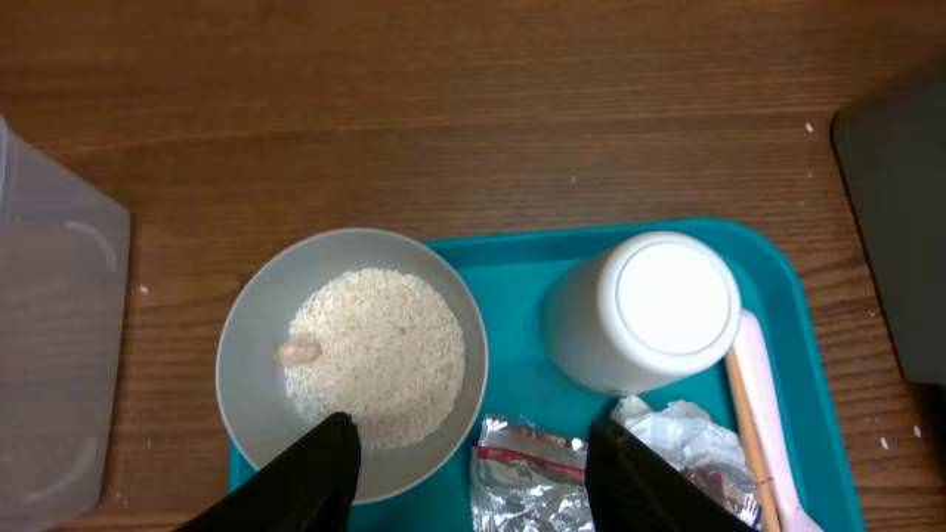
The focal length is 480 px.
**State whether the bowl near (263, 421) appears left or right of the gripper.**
Easy: left.

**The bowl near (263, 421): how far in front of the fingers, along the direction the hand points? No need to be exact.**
The bowl near (263, 421) is 10 centimetres ahead.

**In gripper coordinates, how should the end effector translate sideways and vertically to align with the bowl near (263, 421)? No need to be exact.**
Move the gripper 10 centimetres left and 9 centimetres down.

